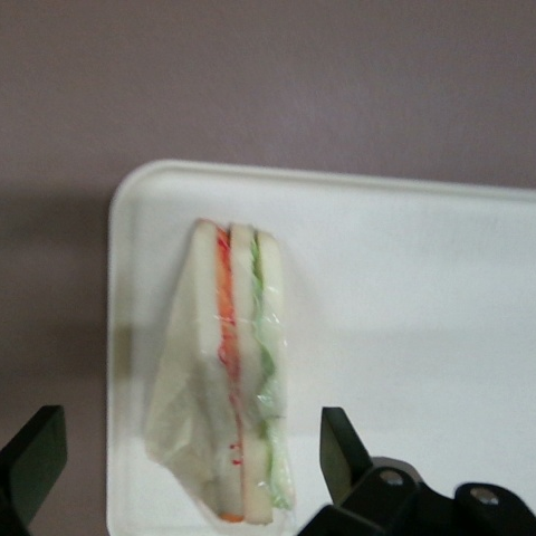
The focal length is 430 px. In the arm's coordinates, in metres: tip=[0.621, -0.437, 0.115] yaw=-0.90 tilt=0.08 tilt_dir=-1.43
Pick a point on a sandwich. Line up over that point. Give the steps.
Sandwich: pixel (241, 367)
Going straight down, the gripper lands at: (196, 343)
Error right in the picture: about 0.024 m
Error up in the picture: about -0.011 m
Picture right, in the arm's axes = (cos(yaw), sin(yaw)) = (cos(-0.90), sin(-0.90)) = (0.622, -0.783)
Picture up, in the arm's axes = (-sin(yaw), cos(yaw)) = (0.783, 0.622)
Move = error right * picture right + error up * picture up = 0.024 * (0.622, -0.783) + (-0.011) * (0.783, 0.622) = (0.006, -0.026) m
Target = tip + move = (0.621, -0.437) + (0.006, -0.026) = (0.627, -0.463) m
Distance to move = sqrt(0.006^2 + (-0.026)^2) = 0.027 m
Lined up to begin with (within 0.02 m)? 0.027 >= 0.02, so no
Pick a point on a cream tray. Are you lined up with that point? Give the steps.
Cream tray: pixel (428, 292)
Going straight down, the gripper lands at: (196, 343)
Error right in the picture: about 0.148 m
Error up in the picture: about 0.016 m
Picture right, in the arm's axes = (cos(yaw), sin(yaw)) = (cos(-0.90), sin(-0.90)) = (0.622, -0.783)
Picture up, in the arm's axes = (-sin(yaw), cos(yaw)) = (0.783, 0.622)
Move = error right * picture right + error up * picture up = 0.148 * (0.622, -0.783) + 0.016 * (0.783, 0.622) = (0.105, -0.106) m
Target = tip + move = (0.621, -0.437) + (0.105, -0.106) = (0.726, -0.543) m
Distance to move = sqrt(0.105^2 + (-0.106)^2) = 0.149 m
Lined up (within 0.02 m)? 0.149 >= 0.02, so no
